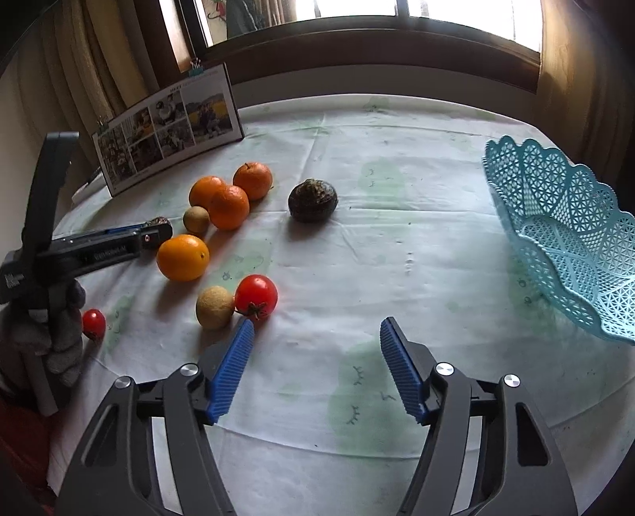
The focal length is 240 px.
(1) If you stretched a string from the dark fruit at (314,197) straight to the red tomato at (256,293), how long would it be?
Solution: Roughly 3.5 inches in a straight line.
(2) Which is closer to the camera if you compare the red tomato at (256,293) and the dark fruit at (314,197)?
Solution: The nearer one is the red tomato.
(3) Please work out how wide the dark fruit at (314,197) is.
Solution: Around 1.6 inches across.
